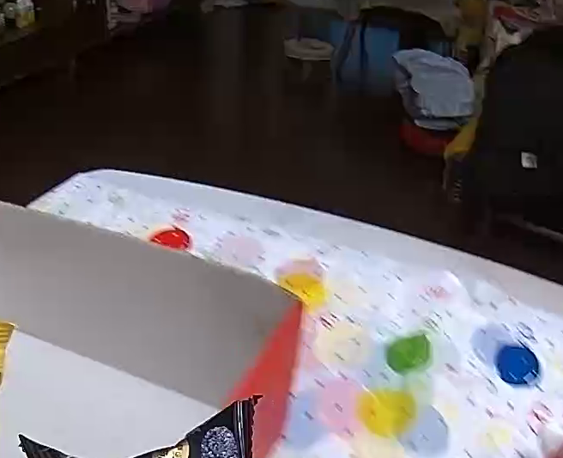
Less than 3.7 ft from the camera: is that where the spot at pixel (316, 131) is? Return a boolean.
=> false
quick q: the spot at pixel (470, 435) under 2 ft from the cam? Return a boolean.
=> true
Give me the depth of the spot at pixel (406, 54).
=> The camera is 8 ft from the spot at pixel (406, 54).
What distance is there between the spot at pixel (63, 37) and the spot at pixel (18, 127)?
=> My estimate is 2 ft.
Estimate the real-world distance between the spot at pixel (406, 54) and the spot at pixel (470, 435).
=> Estimated: 8 ft.
